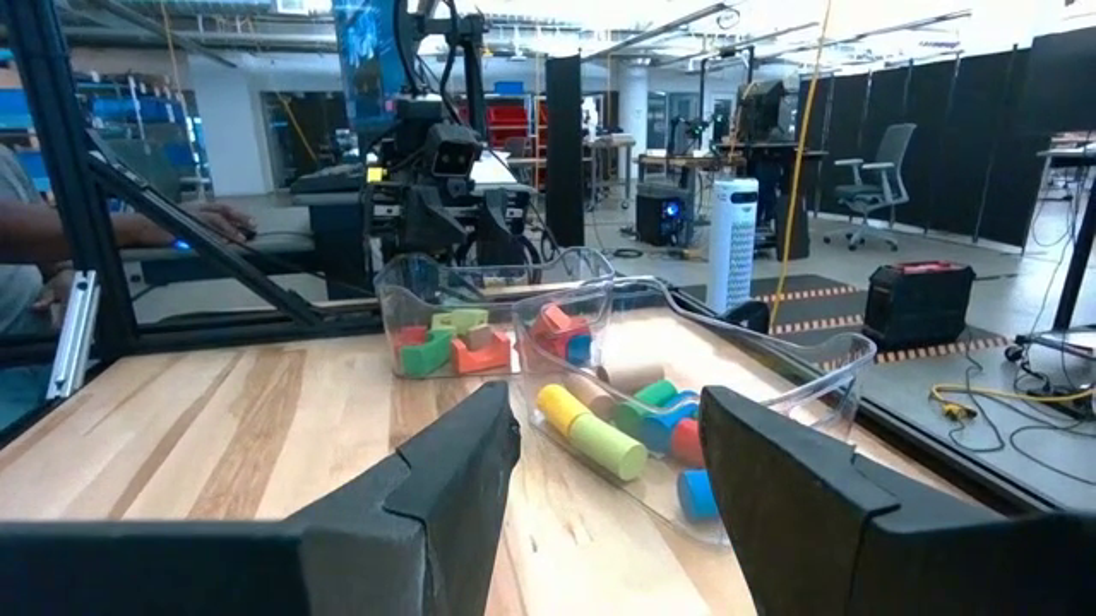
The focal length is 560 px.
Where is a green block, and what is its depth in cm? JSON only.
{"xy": [423, 358], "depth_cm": 58.2}
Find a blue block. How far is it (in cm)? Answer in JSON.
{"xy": [694, 486], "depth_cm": 36.4}
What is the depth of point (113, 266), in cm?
66.6
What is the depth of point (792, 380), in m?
0.578
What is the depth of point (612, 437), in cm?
42.0
